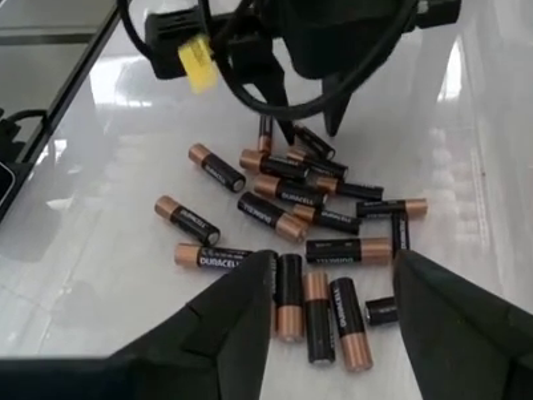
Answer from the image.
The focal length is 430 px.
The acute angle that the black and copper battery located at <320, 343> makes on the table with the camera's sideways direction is 90 deg.
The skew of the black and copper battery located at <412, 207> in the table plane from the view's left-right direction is 2 deg.
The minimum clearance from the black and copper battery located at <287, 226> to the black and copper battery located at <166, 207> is 1.9 centimeters.
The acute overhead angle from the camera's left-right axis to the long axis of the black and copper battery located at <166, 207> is 38 deg.
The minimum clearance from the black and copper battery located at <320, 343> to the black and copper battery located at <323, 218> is 3.2 centimeters.
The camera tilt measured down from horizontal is 54 deg.
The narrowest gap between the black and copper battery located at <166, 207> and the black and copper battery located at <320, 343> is 6.3 centimeters.
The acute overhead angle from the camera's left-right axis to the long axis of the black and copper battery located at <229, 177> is 46 deg.
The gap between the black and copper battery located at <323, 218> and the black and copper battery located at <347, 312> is 3.3 centimeters.
